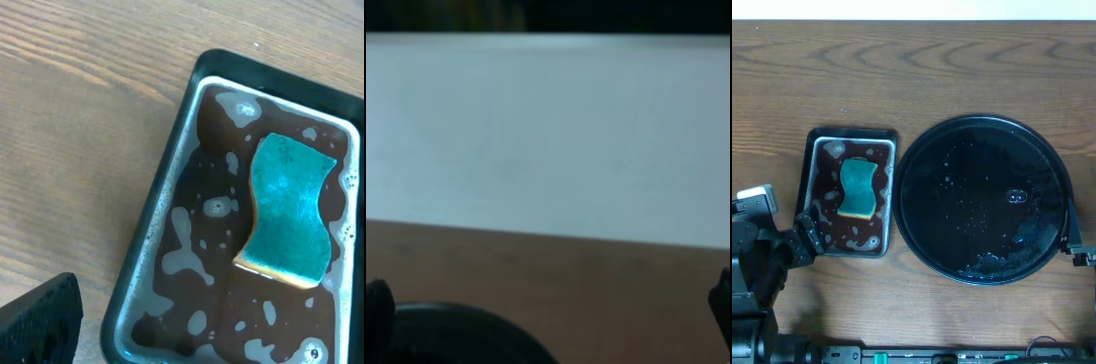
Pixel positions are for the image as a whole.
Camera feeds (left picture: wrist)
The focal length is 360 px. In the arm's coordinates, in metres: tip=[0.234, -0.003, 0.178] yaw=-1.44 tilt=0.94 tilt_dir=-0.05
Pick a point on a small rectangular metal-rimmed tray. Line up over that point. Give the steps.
Small rectangular metal-rimmed tray: at (204, 75)
Spot straight below the gripper: (164, 323)
Error right in the image ≈ 0.018 m
Error up in the image ≈ 0.219 m
Image right, in the arm's axes = (cos(yaw), sin(yaw)) = (cos(-1.44), sin(-1.44)) = (0.130, -0.991)
Image up, in the arm's axes = (-sin(yaw), cos(yaw)) = (0.991, 0.130)
Move = error right × image right + error up × image up = 0.018 × (0.130, -0.991) + 0.219 × (0.991, 0.130) = (0.219, 0.011) m
New position = tip + move = (0.234, -0.003) + (0.219, 0.011) = (0.453, 0.008) m
Length of the move = √(0.219² + 0.011²) = 0.219 m
Lined up before the move (within 0.02 m)? 0.219 ≥ 0.02, so no
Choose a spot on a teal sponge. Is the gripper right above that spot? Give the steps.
Teal sponge: at (287, 204)
Spot straight below the gripper: (164, 323)
Error right in the image ≈ 0.087 m
Error up in the image ≈ 0.088 m
Image right, in the arm's axes = (cos(yaw), sin(yaw)) = (cos(-1.44), sin(-1.44)) = (0.130, -0.991)
Image up, in the arm's axes = (-sin(yaw), cos(yaw)) = (0.991, 0.130)
Move = error right × image right + error up × image up = 0.087 × (0.130, -0.991) + 0.088 × (0.991, 0.130) = (0.099, -0.075) m
New position = tip + move = (0.234, -0.003) + (0.099, -0.075) = (0.333, -0.078) m
Length of the move = √(0.099² + (-0.075)²) = 0.124 m
Lined up (within 0.02 m)? 0.124 ≥ 0.02, so no
